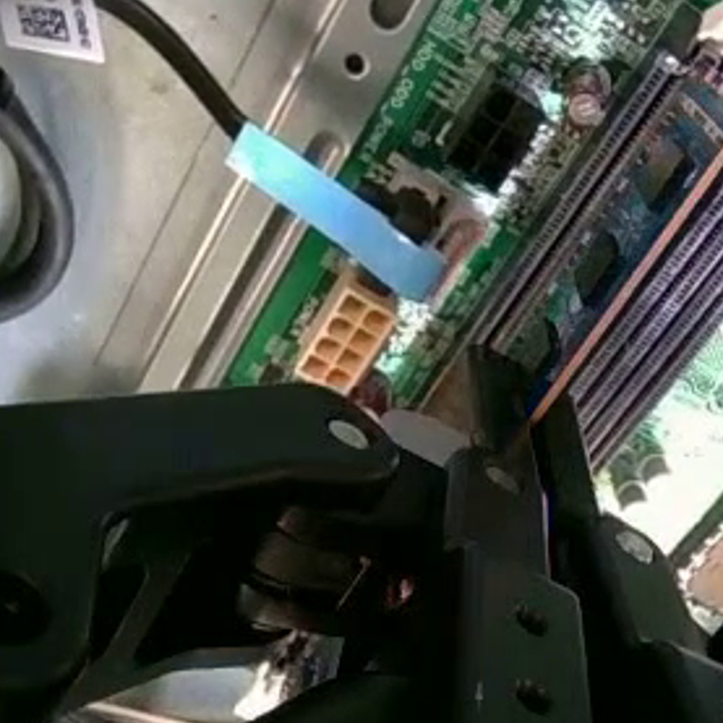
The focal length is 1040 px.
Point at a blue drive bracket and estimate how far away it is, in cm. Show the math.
Pixel: (408, 267)
Endpoints: (235, 143), (435, 285)
Size in pixels = √((435 − 235)² + (285 − 143)²) = 245 px
Actual size ≈ 3.6 cm
Distance = focal length × actual size / size in pixels = 1040 × 3.6 / 245 = 15.3 cm
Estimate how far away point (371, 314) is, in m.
0.169
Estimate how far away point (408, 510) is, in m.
0.118
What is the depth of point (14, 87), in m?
0.172
